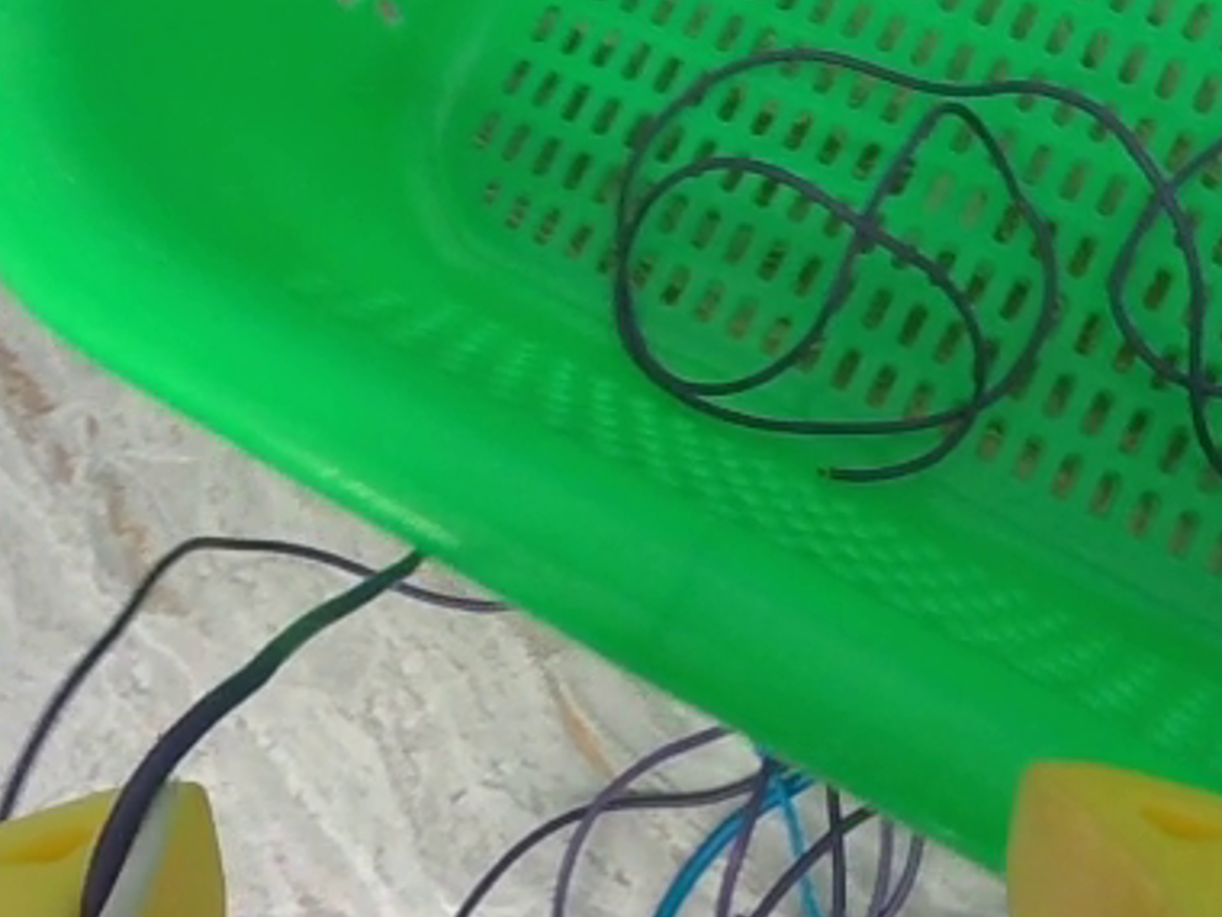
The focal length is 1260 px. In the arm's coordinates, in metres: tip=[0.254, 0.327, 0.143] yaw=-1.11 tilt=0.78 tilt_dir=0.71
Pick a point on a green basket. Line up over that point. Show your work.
Green basket: at (371, 390)
Spot straight below the gripper: (791, 789)
Error right in the image ≈ -0.029 m
Error up in the image ≈ 0.042 m
Image right, in the arm's axes = (cos(yaw), sin(yaw)) = (cos(-1.11), sin(-1.11)) = (0.445, -0.896)
Image up, in the arm's axes = (-sin(yaw), cos(yaw)) = (0.896, 0.445)
Move = error right · image right + error up · image up = -0.029 · (0.445, -0.896) + 0.042 · (0.896, 0.445) = (0.025, 0.045) m
New position = tip + move = (0.254, 0.327) + (0.025, 0.045) = (0.279, 0.372) m
Length of the move = √(0.025² + 0.045²) = 0.051 m
Lined up before moving (within 0.02 m)? 0.051 ≥ 0.02, so no
